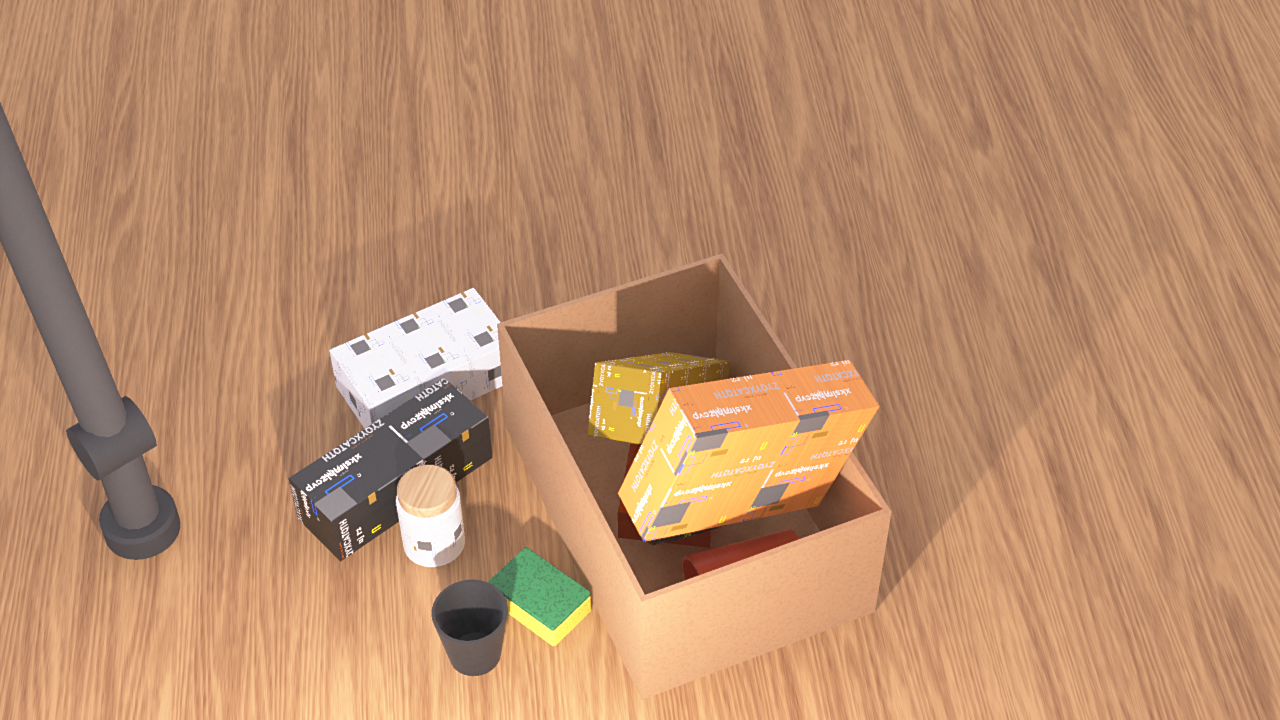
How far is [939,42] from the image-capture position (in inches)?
98.46

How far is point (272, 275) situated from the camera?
2209 mm

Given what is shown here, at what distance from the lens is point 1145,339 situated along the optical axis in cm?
213.7

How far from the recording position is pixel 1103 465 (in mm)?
2013

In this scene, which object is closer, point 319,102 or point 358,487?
point 358,487

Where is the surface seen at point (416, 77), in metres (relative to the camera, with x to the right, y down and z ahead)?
(-0.298, -0.376, 2.454)

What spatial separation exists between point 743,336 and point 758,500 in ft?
0.841

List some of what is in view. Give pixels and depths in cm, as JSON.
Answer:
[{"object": "jar", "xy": [430, 516], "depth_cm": 185.8}]

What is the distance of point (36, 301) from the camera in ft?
5.576

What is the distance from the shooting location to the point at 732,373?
6.781ft

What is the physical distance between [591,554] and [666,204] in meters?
0.605

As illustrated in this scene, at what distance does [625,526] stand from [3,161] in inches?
28.26

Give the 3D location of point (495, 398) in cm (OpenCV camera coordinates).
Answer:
(-16.3, 4.3, 207.9)

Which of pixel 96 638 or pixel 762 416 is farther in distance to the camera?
pixel 96 638

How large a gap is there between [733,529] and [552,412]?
0.253m

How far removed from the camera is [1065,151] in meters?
2.353

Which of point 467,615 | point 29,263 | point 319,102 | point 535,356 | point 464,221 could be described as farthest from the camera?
point 319,102

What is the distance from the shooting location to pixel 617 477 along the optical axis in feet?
6.561
